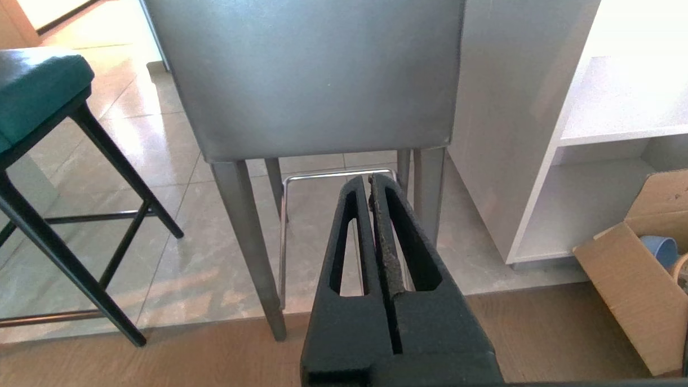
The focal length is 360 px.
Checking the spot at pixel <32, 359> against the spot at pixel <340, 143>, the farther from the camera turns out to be the spot at pixel <32, 359>.
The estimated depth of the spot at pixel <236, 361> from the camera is 85.9 centimeters.
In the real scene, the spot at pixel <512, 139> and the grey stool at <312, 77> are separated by 50.7 centimeters, point to point.
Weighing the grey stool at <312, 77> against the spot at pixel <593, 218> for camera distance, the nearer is the grey stool at <312, 77>.
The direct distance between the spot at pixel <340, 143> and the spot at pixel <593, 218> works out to 79.2 centimeters.
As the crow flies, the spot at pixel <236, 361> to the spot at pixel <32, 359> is 53.1 centimeters.
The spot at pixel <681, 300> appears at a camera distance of 65.4 centimeters.
